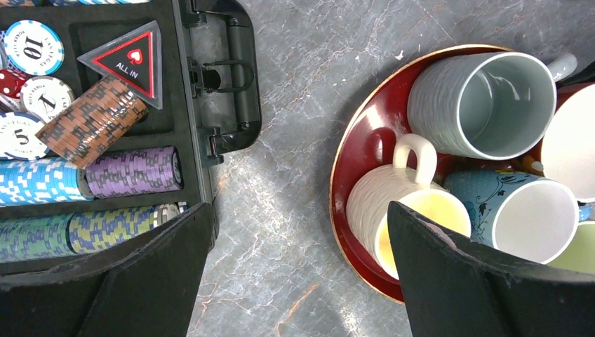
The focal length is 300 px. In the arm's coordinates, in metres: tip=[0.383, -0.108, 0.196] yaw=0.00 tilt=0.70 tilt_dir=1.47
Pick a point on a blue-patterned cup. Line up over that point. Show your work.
Blue-patterned cup: pixel (521, 206)
Going straight down, the gripper lands at: (284, 155)
Offset right in the picture ≈ 0.206 m
Offset up in the picture ≈ -0.036 m
Picture right, in the arm's axes = (cos(yaw), sin(yaw)) = (cos(0.00), sin(0.00)) = (1.000, 0.000)
Picture up, in the arm's axes = (-sin(yaw), cos(yaw)) = (0.000, 1.000)
Move = offset right × picture right + offset up × picture up = 0.206 × (1.000, 0.000) + (-0.036) × (0.000, 1.000) = (0.206, -0.036) m
New position = tip + move = (0.383, -0.108) + (0.206, -0.036) = (0.589, -0.144) m
Distance to move = √(0.206² + (-0.036)²) = 0.209 m
Lined up already (within 0.02 m)? 0.209 ≥ 0.02, so no
